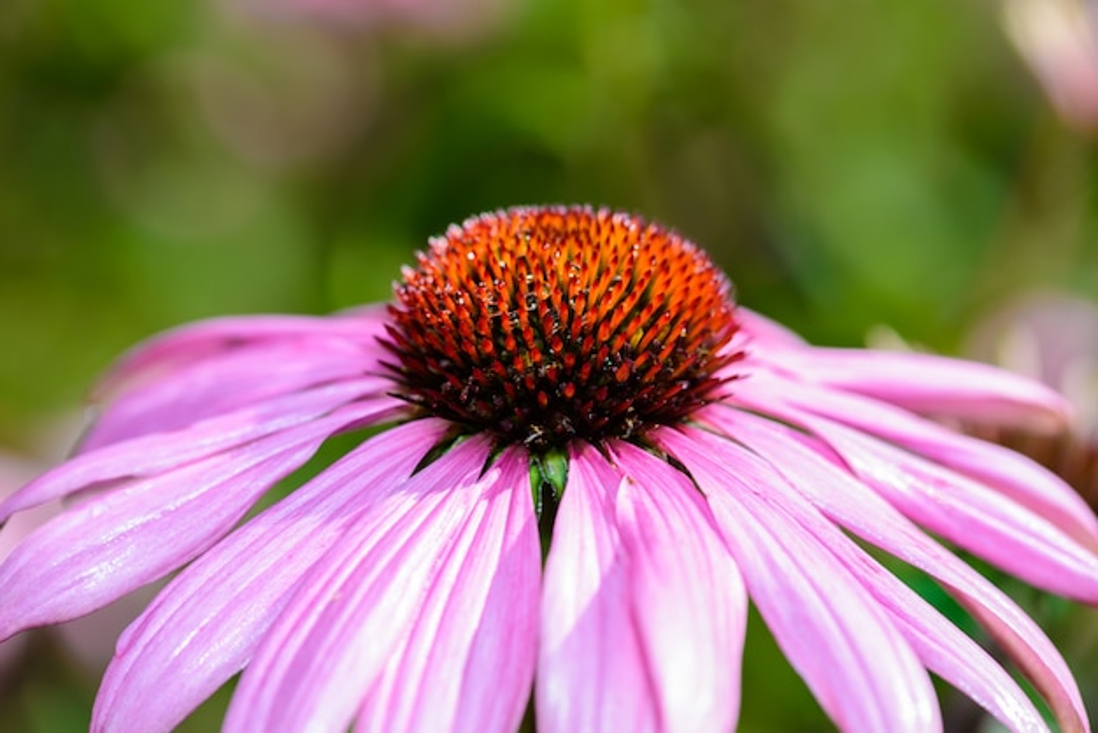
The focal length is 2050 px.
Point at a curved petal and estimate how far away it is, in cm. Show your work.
Pixel: (930, 386)
Edge pixels: (755, 355), (1070, 411)
Size in pixels = sqrt((1070 - 755)^2 + (411 - 355)^2) = 320 px
Real size: about 3.0 cm
Distance = focal length * real size / size in pixels = 2050 * 3.0 / 320 = 19.2 cm
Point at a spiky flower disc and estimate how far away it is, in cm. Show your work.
Pixel: (562, 327)
Edge pixels: (390, 327), (734, 327)
Size in pixels = 734 - 390 = 344 px
Real size: about 3.0 cm
Distance = focal length * real size / size in pixels = 2050 * 3.0 / 344 = 17.9 cm
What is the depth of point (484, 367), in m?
0.175
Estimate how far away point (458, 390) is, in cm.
17.4
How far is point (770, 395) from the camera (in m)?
0.186
